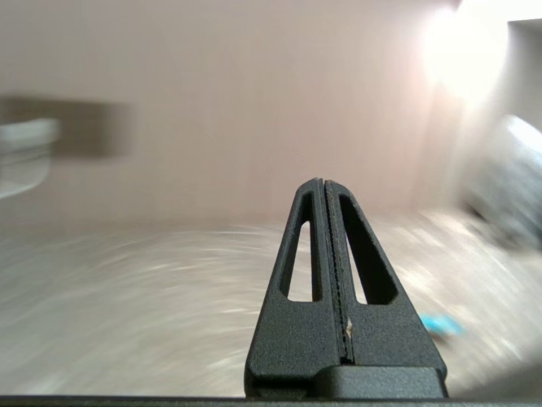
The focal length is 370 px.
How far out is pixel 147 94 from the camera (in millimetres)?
623

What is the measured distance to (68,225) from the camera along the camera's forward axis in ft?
2.083

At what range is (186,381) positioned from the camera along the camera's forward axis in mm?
367

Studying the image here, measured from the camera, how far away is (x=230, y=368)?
388 mm

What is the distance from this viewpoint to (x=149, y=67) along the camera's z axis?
61.0cm

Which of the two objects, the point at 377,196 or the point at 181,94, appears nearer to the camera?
the point at 181,94

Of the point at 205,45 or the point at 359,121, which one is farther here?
the point at 359,121

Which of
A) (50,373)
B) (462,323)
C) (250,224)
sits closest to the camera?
(50,373)

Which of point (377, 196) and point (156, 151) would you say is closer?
point (156, 151)

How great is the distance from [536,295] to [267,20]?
2.258ft

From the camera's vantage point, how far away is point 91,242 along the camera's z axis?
2.051 ft

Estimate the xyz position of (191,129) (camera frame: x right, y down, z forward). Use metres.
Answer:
(-0.144, -0.134, 0.678)

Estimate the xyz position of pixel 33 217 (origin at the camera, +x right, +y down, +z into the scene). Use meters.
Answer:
(-0.380, 0.022, 0.606)

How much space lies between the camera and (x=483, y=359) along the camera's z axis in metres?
0.437

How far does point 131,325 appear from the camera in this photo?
0.438 m

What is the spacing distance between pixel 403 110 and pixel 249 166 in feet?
1.404

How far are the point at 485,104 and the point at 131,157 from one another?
0.926 metres

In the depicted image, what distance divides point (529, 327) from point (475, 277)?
146mm

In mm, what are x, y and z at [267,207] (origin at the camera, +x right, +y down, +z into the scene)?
(-7, 9, 819)

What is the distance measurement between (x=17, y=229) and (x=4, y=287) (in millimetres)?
148

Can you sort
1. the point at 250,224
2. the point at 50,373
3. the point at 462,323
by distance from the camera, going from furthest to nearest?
the point at 250,224, the point at 462,323, the point at 50,373

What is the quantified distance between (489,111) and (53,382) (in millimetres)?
1109

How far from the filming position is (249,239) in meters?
0.711
